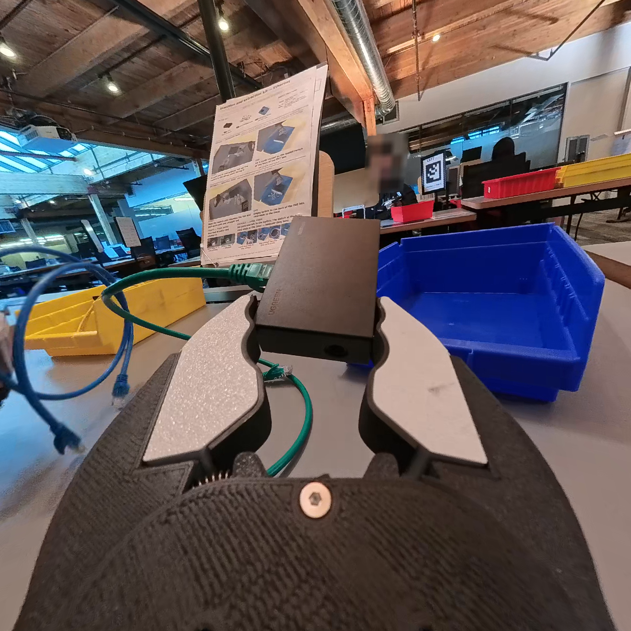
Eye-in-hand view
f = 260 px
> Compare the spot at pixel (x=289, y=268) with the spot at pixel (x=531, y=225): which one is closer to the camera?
spot at pixel (x=289, y=268)
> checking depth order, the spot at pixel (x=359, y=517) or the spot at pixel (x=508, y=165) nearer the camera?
spot at pixel (x=359, y=517)
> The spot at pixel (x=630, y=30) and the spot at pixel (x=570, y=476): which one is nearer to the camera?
spot at pixel (x=570, y=476)
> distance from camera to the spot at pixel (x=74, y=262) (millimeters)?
246
